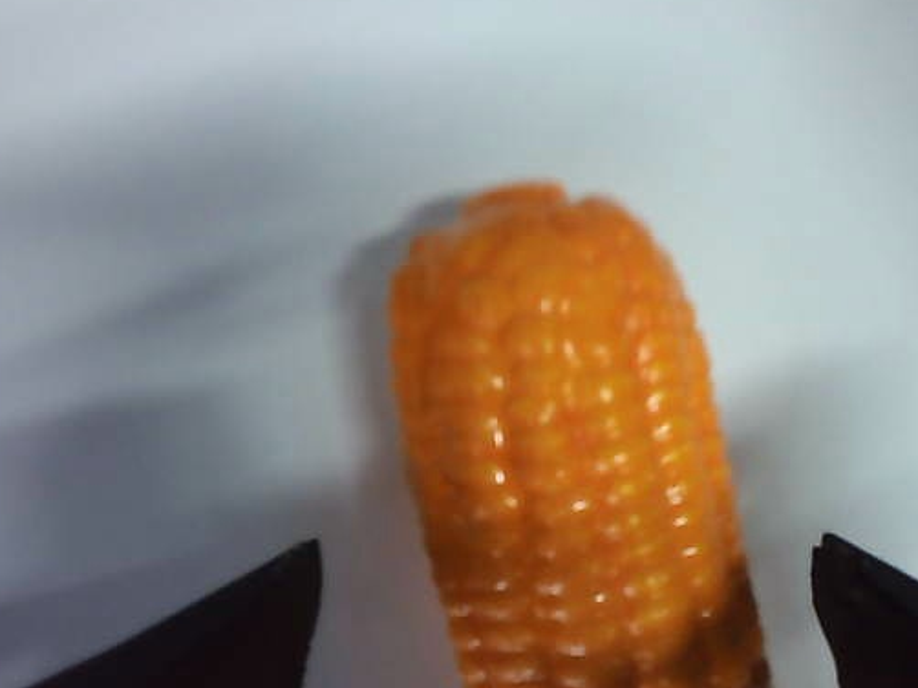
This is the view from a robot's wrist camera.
Gripper-frame vertical error to the orange corn?
0.008 meters up.
What's the range from the camera to the orange corn?
0.118 meters.
